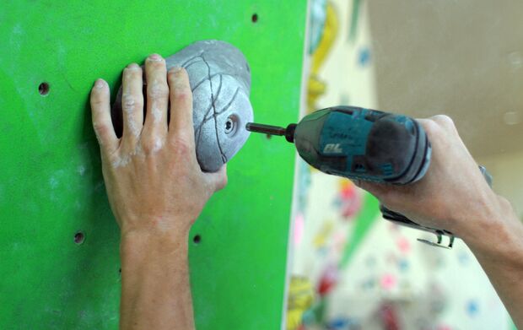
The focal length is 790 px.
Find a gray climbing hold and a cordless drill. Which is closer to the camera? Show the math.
Gray climbing hold: at (212, 100), depth ≈ 78.0 cm
Cordless drill: at (364, 149), depth ≈ 65.2 cm
Compare the depths: 65.2 < 78.0
Closer: cordless drill
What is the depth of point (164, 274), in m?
0.72
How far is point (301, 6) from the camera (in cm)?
97.4
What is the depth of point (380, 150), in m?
0.64
